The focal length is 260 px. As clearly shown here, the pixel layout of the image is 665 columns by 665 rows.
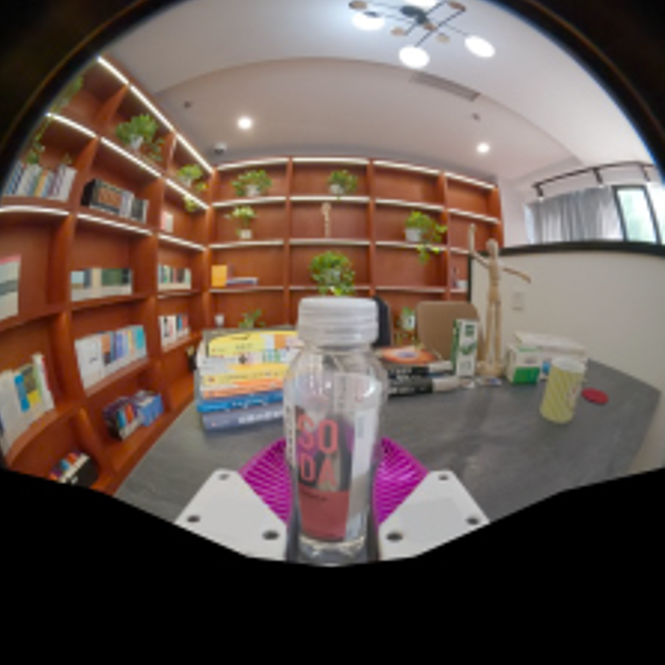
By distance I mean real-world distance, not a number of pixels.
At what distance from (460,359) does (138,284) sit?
1.921 m

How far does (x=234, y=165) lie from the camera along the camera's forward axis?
83.12 inches

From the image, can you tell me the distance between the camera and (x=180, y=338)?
6.968 ft

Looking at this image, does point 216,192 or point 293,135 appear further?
point 216,192

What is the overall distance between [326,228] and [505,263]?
66.89 inches

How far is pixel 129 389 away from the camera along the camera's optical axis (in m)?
1.418

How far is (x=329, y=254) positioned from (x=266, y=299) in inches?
31.16

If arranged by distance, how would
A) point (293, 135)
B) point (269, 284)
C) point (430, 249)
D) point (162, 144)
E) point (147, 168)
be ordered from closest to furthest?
point (147, 168) < point (162, 144) < point (293, 135) < point (430, 249) < point (269, 284)

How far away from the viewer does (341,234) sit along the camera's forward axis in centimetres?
246.2

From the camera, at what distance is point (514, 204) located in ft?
7.402

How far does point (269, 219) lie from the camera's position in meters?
2.422

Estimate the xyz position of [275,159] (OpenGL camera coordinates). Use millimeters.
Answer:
(-557, 1693, -2097)

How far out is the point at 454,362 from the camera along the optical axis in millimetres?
558

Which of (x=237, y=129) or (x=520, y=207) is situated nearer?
(x=237, y=129)

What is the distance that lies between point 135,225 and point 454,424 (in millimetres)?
1766

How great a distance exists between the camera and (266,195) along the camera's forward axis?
7.462ft

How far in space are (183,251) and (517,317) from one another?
2.791 metres

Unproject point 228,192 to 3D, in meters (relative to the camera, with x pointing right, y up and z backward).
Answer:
(-1.123, 1.503, -2.342)

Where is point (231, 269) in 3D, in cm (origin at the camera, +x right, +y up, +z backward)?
(-105.8, 65.2, -252.4)

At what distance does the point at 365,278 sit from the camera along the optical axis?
100.13 inches

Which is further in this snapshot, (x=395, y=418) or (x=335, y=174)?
(x=335, y=174)

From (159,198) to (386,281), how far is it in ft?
7.230

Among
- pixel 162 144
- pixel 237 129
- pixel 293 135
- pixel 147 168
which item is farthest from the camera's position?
pixel 293 135
